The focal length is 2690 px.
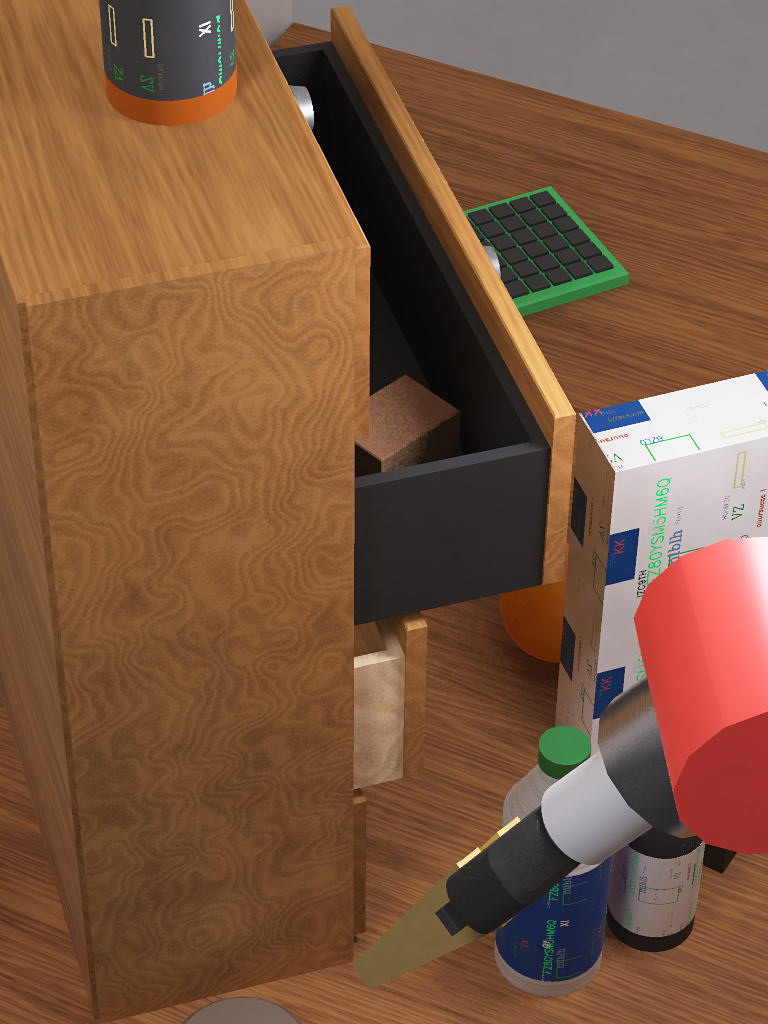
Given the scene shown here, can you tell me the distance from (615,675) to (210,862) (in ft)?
0.99

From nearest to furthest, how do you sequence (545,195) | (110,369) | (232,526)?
(110,369), (232,526), (545,195)

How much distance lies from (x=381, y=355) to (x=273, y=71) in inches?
10.90

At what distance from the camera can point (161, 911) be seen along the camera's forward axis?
5.137 feet

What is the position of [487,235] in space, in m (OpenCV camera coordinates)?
(0.083, -0.223, 2.166)

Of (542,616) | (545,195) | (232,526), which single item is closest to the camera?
(232,526)

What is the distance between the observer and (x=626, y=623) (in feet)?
5.47

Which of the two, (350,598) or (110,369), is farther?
(350,598)

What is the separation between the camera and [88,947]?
5.163ft

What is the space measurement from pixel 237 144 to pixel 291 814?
41.1 cm

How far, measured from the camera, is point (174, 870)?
1545mm

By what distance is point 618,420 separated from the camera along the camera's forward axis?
1.60 meters

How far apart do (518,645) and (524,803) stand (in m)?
0.29

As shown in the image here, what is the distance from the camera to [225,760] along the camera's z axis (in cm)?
149.5

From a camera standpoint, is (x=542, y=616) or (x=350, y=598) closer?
(x=350, y=598)

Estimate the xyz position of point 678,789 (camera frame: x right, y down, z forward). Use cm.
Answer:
(13.0, 12.3, 118.8)

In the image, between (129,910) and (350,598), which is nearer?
(350,598)

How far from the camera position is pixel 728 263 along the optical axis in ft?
7.12

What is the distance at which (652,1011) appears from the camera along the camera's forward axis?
1.63 meters

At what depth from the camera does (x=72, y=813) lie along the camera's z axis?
1491 mm

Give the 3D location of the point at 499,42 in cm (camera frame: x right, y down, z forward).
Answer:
(17.3, -70.3, 402.9)

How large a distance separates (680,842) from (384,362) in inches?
13.33

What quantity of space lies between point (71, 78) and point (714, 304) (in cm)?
86.3
